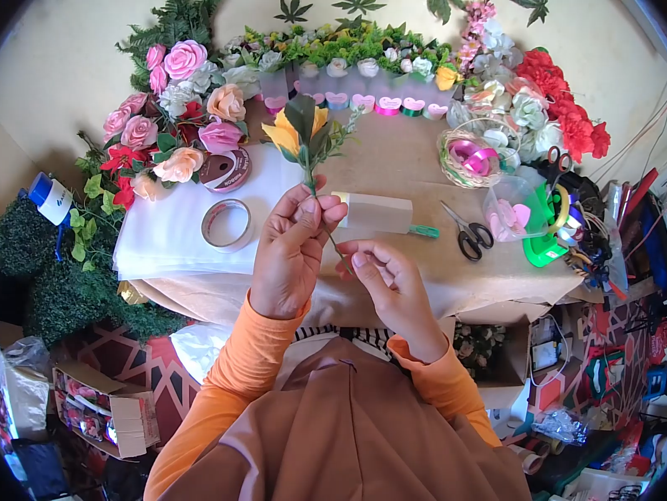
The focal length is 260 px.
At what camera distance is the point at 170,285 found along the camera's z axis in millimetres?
437

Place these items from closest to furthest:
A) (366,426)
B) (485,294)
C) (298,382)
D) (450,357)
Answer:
(366,426) → (450,357) → (298,382) → (485,294)

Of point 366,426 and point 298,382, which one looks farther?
point 298,382

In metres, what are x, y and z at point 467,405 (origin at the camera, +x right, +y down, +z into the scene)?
(0.190, 0.222, 0.280)

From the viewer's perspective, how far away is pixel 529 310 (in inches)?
23.86

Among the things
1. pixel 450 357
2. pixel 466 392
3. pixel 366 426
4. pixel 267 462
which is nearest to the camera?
pixel 267 462

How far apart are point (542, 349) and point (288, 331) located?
1018mm

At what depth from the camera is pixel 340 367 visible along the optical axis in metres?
0.32

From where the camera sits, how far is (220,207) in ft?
1.25

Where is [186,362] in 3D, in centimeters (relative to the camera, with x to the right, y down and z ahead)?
(-44.1, 33.6, 62.4)

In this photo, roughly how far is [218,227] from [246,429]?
0.30m

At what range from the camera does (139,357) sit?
78.7 centimetres

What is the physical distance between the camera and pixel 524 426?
68.7cm

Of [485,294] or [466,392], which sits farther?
[485,294]

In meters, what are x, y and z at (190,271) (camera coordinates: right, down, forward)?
(-0.225, 0.033, 0.357)

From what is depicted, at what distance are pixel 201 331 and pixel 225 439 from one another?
1.944 ft

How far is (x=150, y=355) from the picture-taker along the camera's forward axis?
2.626ft

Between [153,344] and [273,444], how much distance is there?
949 mm

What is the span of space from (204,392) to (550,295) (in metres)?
0.68

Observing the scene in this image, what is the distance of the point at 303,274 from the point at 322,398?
147 mm

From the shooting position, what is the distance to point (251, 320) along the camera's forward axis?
9.60 inches

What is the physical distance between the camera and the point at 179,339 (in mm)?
631
